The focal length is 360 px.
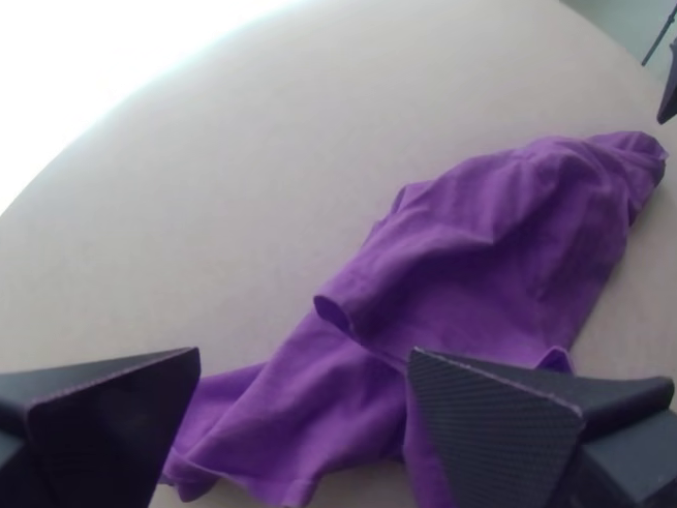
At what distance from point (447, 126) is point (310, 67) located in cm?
15.4

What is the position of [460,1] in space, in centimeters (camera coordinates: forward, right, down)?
(41.7, 19.4, -37.9)

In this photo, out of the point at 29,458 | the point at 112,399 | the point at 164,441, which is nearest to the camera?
the point at 29,458

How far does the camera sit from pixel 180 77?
1.123 feet

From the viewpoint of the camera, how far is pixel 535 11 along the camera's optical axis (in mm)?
432

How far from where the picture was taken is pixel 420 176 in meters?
0.29

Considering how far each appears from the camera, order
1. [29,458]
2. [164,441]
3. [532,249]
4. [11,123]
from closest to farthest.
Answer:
[29,458] → [164,441] → [532,249] → [11,123]

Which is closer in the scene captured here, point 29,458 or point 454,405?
point 29,458

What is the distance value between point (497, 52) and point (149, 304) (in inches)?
18.78

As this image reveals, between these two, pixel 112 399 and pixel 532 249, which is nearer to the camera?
pixel 112 399

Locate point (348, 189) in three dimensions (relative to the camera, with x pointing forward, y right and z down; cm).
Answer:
(28.6, 0.9, -5.2)

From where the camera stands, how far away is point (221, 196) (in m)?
0.28

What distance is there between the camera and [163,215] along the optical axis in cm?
27.7

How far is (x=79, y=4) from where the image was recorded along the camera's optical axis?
0.923ft

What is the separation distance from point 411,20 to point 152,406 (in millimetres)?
485

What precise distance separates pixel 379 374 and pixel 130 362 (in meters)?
0.14

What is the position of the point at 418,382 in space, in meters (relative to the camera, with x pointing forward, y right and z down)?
(0.103, 0.025, 0.039)

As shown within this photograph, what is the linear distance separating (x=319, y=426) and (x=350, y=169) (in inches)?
8.01

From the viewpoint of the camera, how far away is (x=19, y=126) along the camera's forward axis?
0.33m

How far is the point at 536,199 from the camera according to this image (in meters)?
0.22

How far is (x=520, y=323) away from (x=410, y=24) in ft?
1.24

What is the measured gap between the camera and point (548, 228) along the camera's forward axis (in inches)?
8.91

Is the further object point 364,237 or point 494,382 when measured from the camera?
point 364,237
